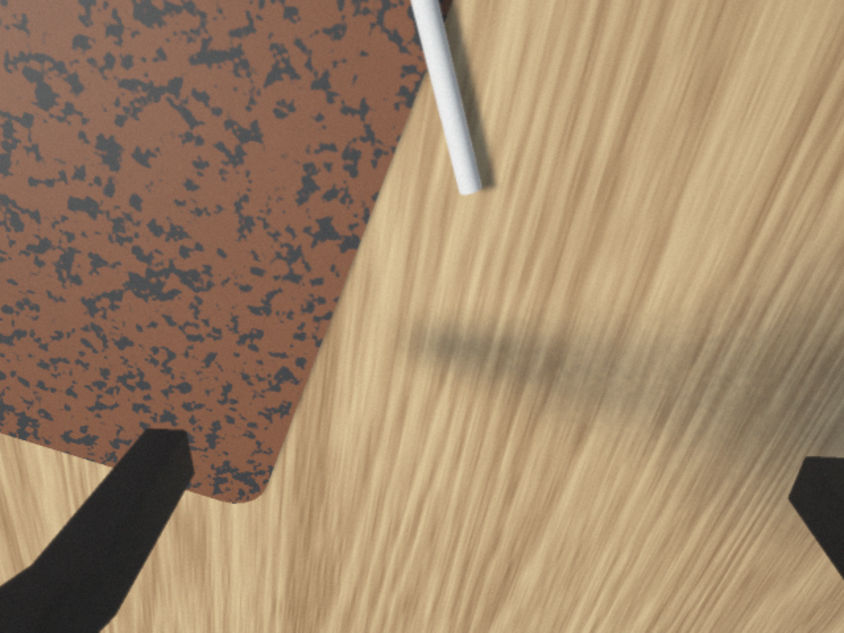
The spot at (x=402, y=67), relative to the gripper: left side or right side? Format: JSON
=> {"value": "left"}
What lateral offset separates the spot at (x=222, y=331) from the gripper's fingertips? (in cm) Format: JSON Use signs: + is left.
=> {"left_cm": 6.1}
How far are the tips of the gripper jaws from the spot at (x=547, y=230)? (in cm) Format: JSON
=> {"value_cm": 5.4}
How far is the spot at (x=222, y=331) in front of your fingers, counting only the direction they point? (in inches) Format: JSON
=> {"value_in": 1.8}
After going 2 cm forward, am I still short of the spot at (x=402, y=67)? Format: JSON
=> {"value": true}
